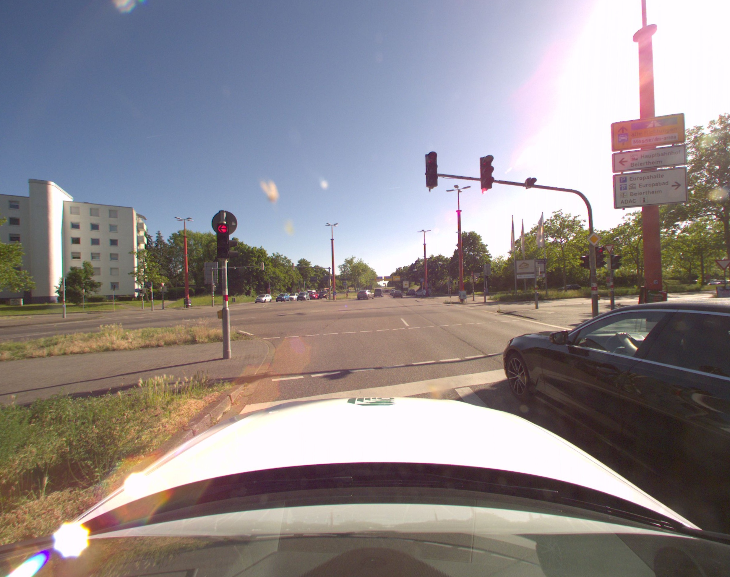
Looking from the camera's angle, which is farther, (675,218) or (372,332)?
(675,218)

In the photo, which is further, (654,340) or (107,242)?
(107,242)

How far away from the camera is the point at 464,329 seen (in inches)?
432

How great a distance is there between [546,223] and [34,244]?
78.6m

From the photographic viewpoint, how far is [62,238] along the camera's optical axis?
171ft

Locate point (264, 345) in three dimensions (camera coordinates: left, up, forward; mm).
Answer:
(3034, -1684, 8658)

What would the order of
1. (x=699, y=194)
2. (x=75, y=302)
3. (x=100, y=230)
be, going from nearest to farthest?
(x=699, y=194)
(x=75, y=302)
(x=100, y=230)

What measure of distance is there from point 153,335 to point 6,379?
415 centimetres

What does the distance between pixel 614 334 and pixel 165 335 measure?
1108cm

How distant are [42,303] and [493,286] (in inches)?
3333

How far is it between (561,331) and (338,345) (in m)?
6.05

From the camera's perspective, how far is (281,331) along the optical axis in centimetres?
1144

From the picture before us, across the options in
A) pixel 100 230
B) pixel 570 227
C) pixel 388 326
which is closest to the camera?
pixel 388 326

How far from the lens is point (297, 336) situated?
32.8 feet

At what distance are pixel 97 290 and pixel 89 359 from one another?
2531 inches

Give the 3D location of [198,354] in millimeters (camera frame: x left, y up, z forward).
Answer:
(4194, -1652, 7254)

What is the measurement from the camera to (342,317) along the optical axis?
54.5 feet

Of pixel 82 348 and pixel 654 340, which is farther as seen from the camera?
pixel 82 348

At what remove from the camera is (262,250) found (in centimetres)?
6661

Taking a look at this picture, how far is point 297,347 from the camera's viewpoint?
8.03 m

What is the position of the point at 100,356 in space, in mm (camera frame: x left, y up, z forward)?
(6911, -1763, 7545)

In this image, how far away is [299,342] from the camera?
8935 millimetres

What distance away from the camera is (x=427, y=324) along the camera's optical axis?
12800 mm
